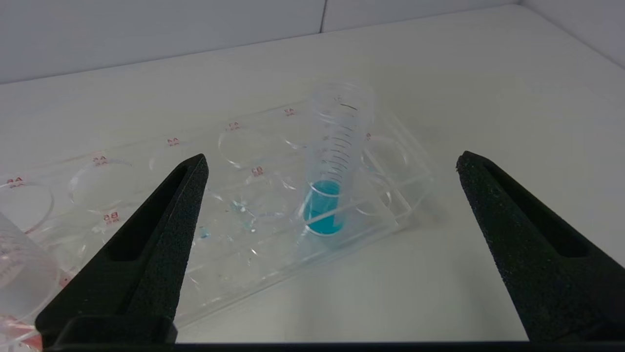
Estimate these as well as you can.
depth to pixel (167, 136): 27cm
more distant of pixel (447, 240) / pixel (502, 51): pixel (502, 51)
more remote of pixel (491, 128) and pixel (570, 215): pixel (491, 128)
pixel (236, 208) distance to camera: 24cm
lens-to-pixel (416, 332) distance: 21cm
